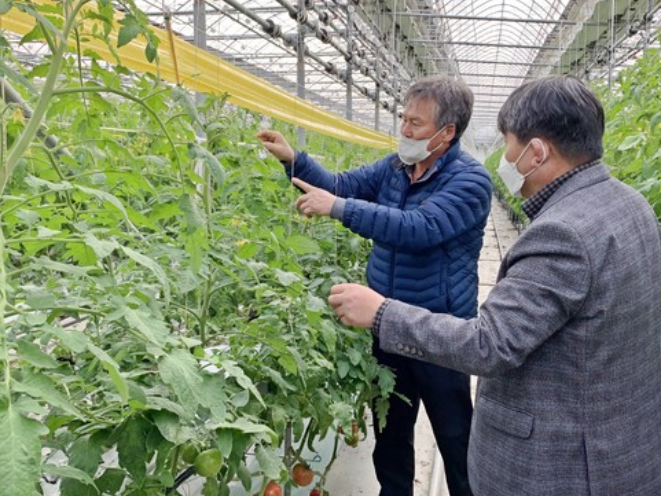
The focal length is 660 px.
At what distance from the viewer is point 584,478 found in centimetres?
134

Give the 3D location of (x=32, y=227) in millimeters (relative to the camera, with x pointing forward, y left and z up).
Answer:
(1133, 506, 35)

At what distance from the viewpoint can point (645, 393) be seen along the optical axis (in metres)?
1.42

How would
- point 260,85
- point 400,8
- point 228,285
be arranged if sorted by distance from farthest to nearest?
point 400,8
point 260,85
point 228,285

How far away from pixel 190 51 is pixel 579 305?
58.0 inches

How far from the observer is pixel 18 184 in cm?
130

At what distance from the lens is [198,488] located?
1827 mm

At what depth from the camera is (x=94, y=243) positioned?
0.79 meters

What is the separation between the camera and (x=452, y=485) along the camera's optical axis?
2.27m

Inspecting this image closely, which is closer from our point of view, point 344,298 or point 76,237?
point 76,237

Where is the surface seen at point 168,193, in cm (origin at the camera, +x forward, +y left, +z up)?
(168, 41, 14)

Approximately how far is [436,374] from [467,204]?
57 cm

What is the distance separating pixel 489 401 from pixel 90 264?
0.90m

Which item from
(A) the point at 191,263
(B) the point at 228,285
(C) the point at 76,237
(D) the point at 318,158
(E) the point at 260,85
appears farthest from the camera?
(D) the point at 318,158

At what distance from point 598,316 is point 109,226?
98 cm

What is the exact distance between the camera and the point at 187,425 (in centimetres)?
110

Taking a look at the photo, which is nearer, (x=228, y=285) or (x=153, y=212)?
(x=153, y=212)

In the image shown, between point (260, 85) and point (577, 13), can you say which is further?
point (577, 13)

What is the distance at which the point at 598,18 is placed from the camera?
10108 mm

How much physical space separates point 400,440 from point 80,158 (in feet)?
4.89

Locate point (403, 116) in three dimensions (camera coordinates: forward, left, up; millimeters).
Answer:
(2196, -243, 440)

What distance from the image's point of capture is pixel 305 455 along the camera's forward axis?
8.64 ft

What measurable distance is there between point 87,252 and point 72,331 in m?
0.34
